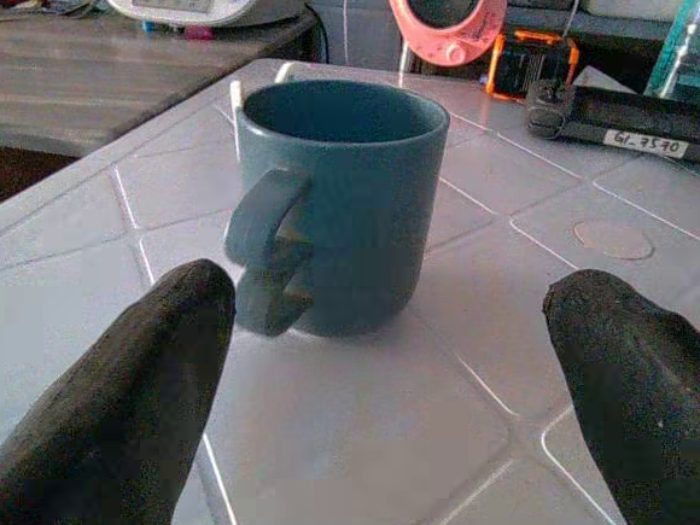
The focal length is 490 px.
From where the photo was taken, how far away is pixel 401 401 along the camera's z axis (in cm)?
18.1

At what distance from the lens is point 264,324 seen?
15.4 cm

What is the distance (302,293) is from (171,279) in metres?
0.097

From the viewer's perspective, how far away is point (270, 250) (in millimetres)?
150

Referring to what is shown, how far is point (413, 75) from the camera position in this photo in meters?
0.603

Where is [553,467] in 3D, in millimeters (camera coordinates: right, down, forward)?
(68, 68, 162)

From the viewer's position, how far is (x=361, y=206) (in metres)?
0.163

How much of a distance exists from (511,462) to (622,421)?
98 millimetres

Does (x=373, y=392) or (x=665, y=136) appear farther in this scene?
(x=665, y=136)

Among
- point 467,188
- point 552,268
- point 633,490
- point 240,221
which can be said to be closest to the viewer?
point 633,490

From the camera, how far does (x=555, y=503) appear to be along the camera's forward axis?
0.151 m

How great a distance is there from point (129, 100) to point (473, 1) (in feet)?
1.210

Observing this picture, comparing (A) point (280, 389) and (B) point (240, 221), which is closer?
(B) point (240, 221)

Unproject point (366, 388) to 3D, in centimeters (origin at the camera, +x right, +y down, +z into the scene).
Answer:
(0.6, 4.8, 18.5)

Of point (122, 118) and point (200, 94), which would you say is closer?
point (122, 118)

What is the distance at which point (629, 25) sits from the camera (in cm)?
53.6

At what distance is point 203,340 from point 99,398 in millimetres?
24

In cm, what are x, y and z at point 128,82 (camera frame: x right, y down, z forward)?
(-23.3, -18.9, 51.1)

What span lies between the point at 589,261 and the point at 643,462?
0.720ft

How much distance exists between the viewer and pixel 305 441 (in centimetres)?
16.4

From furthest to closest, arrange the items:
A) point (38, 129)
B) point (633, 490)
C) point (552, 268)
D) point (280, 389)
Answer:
point (38, 129) → point (552, 268) → point (280, 389) → point (633, 490)

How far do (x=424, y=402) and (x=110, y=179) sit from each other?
25.6 centimetres

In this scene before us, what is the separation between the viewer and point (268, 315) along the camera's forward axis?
6.07 inches
